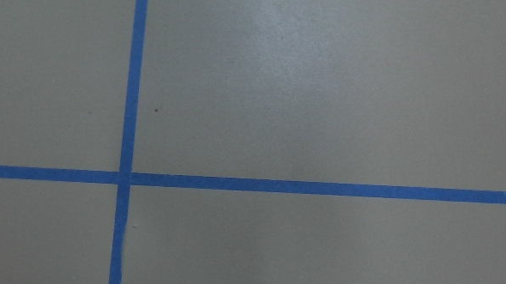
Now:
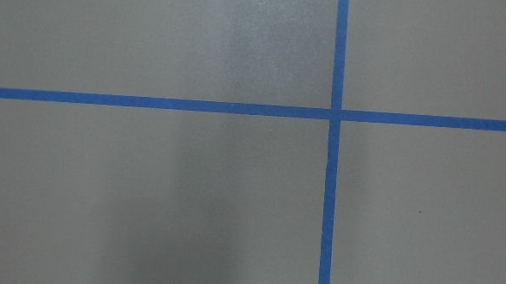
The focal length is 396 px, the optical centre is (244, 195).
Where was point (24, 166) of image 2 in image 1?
[261, 269]
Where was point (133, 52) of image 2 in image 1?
[380, 133]
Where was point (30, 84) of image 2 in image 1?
[261, 171]
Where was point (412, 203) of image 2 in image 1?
out of view
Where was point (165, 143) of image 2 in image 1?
[426, 239]
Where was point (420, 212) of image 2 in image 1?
out of view
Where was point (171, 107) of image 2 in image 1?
[429, 197]
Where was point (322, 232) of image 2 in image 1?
out of view
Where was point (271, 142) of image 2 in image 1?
out of view
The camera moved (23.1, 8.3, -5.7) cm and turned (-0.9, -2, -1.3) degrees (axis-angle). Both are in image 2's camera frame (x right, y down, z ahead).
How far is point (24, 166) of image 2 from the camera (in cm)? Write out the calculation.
Match in image 1: (261, 269)
Lens distortion: small
Corrected for the turn = (261, 269) rotated by (0.9, 2, 1.3) degrees = (273, 263)
Shift in x = 273 − 24 = 249 px
Pixels from centre = 273 − 244 = 29 px
Depth = (focal length × move right − pixels from centre × move ahead) / shift = (396 × 23.1 − 29 × (-5.7)) / 249 = (9147.6 − (-165.3)) / 249 = 9312.9 / 249 = 37.4 cm
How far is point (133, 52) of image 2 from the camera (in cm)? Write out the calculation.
Match in image 1: (380, 133)
Lens distortion: small
Corrected for the turn = (380, 133) rotated by (0.9, 2, 1.3) degrees = (397, 129)
Shift in x = 397 − 133 = 264 px
Pixels from centre = 397 − 244 = 153 px
Depth = (focal length × move right − pixels from centre × move ahead) / shift = (396 × 23.1 − 153 × (-5.7)) / 264 = (9147.6 − (-872.1)) / 264 = 10019.7 / 264 = 38.0 cm
